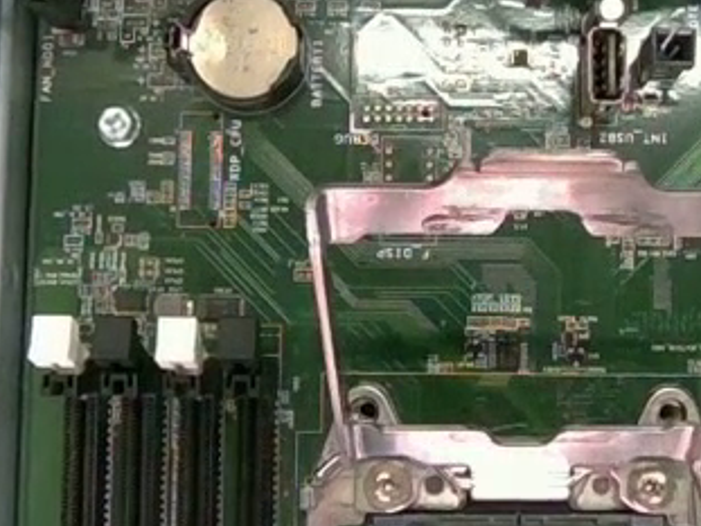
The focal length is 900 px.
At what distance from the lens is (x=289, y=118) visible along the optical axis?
0.170 m

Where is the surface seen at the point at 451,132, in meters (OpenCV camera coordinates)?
(0.019, -0.024, 0.166)

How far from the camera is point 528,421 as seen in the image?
6.30 inches

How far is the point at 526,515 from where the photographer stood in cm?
15.4

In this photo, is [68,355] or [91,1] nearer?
[68,355]

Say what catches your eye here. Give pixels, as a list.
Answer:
- load plate (544,208)

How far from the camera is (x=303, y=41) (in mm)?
168

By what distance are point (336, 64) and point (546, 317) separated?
0.200ft

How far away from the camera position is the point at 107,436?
0.165 meters

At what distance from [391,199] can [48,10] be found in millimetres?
87

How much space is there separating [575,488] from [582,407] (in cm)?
1.5

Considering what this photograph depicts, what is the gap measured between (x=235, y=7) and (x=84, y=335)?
0.064m

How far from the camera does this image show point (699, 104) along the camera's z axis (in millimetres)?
162

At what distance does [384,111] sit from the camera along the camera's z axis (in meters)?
0.168

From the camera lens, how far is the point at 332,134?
0.169 meters

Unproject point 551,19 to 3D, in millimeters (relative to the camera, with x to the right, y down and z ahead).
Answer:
(38, -46, 166)
